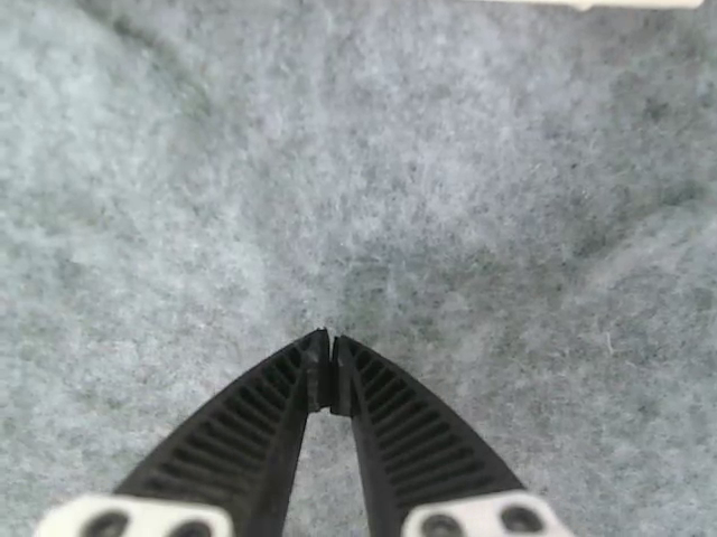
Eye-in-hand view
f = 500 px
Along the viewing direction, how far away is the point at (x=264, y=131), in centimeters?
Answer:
11.1 cm
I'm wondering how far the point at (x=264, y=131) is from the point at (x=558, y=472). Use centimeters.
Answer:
11.8 cm
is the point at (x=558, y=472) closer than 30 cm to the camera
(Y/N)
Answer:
Y
